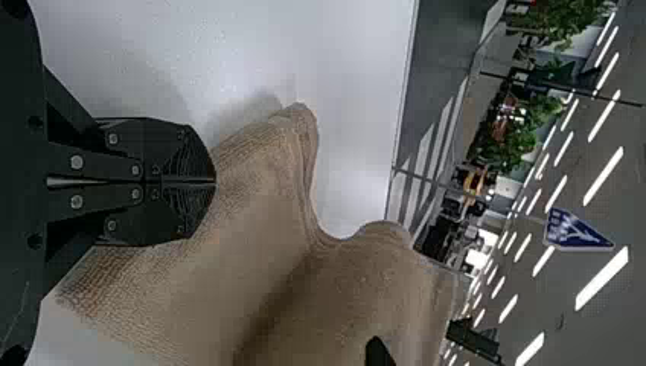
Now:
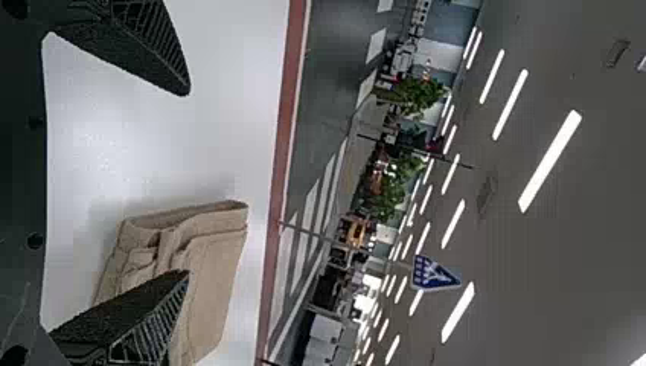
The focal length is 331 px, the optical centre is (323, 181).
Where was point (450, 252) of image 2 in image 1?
[595, 210]
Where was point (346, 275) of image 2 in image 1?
[459, 227]
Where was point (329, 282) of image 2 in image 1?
[440, 234]
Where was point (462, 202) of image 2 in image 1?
[619, 150]
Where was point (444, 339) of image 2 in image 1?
[578, 306]
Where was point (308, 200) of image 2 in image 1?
[422, 146]
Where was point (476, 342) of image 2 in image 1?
[626, 316]
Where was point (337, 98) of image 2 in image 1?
[458, 33]
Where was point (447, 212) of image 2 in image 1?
[594, 163]
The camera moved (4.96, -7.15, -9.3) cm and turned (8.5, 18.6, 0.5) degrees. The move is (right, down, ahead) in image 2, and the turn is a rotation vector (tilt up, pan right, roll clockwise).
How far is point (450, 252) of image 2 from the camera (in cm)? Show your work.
In image 1: (595, 210)
Lens distortion: small
Without the rotation = (595, 210) rotated by (-8.5, -18.6, -0.5) degrees = (453, 250)
Disparity in x = 453 − 450 = 3 px, too small to triangulate
Depth by eye ≈ 682.4 cm
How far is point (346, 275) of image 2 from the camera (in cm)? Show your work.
In image 1: (459, 227)
Lens distortion: small
Without the rotation = (459, 227) rotated by (-8.5, -18.6, -0.5) degrees = (347, 273)
Disparity in y = 273 − 275 = -2 px, too small to triangulate
Depth by eye ≈ 1060.6 cm
